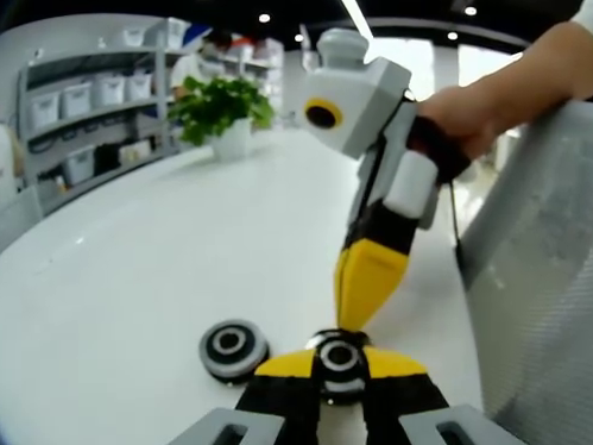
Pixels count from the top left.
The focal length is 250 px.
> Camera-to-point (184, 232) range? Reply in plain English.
Point (184, 232) sits about 12.7 inches away.
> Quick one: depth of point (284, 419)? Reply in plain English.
Somewhere near 2.1 inches.
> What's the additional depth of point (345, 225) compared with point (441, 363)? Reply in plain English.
Close to 7.0 inches.
